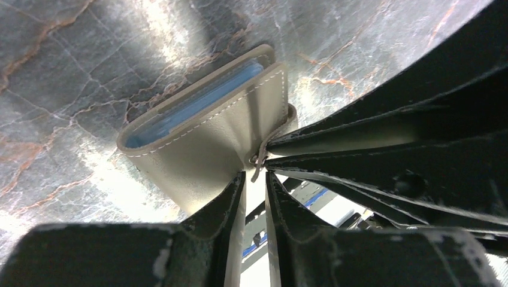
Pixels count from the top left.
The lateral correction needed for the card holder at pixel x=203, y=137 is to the left.
